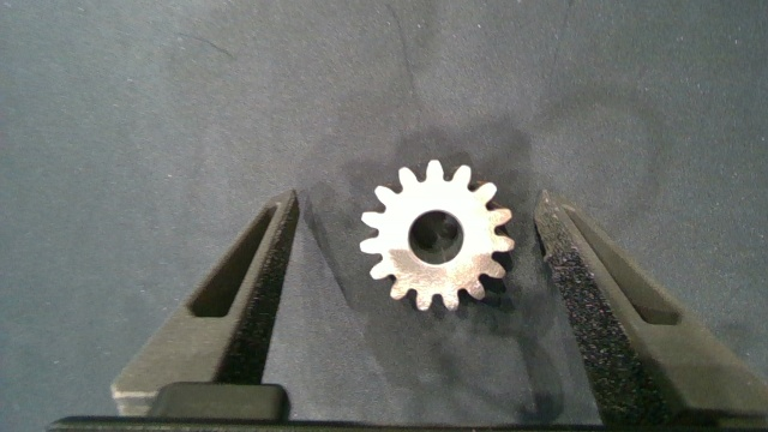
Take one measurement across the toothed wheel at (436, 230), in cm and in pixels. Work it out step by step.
Physical span: about 3.9 cm
Edges: (436, 161), (436, 293)
Span in pixels = 293 - 161 = 132 px
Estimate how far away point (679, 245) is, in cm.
12.7
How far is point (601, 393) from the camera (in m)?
0.084
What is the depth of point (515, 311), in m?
0.135
